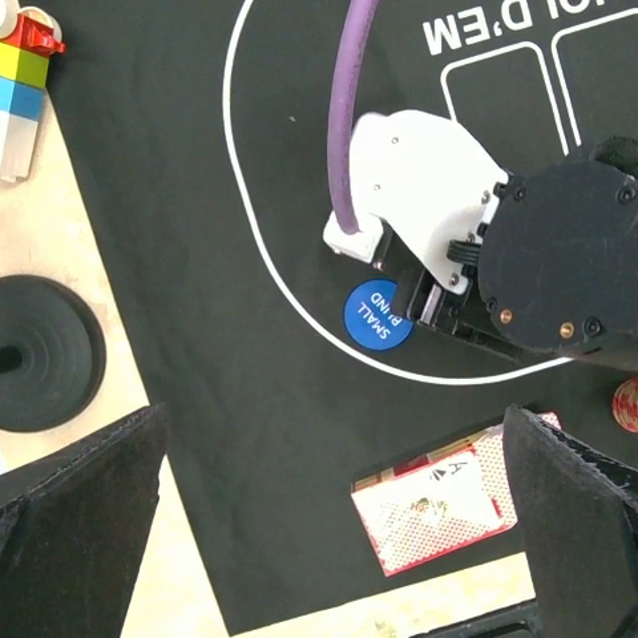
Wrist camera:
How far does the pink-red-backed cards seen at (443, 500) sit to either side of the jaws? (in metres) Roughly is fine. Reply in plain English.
I need to move sideways to line up with the pink-red-backed cards seen at (443, 500), and the move is 0.06 m right.
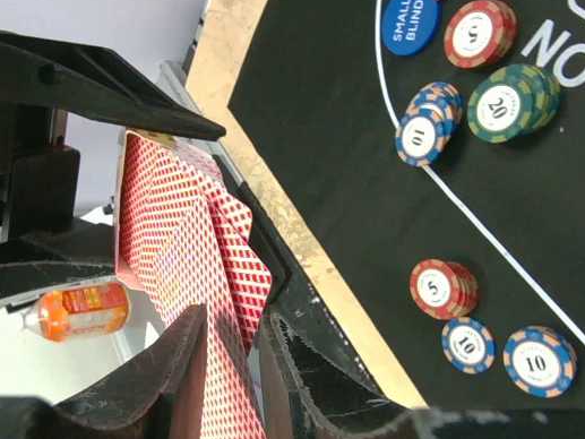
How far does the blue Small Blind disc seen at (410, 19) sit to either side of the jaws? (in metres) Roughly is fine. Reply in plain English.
I need to move sideways to line up with the blue Small Blind disc seen at (410, 19), and the move is 0.13 m right.
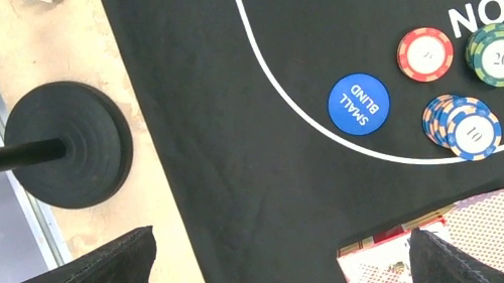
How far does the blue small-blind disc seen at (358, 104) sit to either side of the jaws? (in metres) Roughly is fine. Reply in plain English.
I need to move sideways to line up with the blue small-blind disc seen at (358, 104), and the move is 0.05 m right.
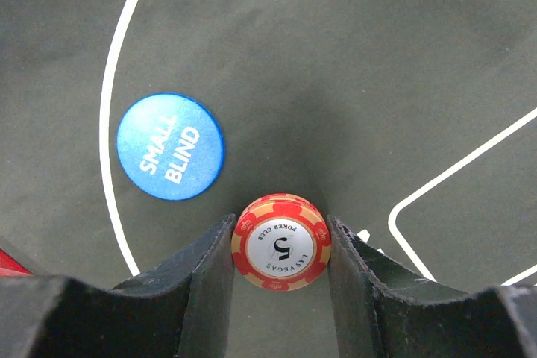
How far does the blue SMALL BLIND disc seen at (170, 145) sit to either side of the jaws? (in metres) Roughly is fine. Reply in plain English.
I need to move sideways to line up with the blue SMALL BLIND disc seen at (170, 145), and the move is 0.05 m left.
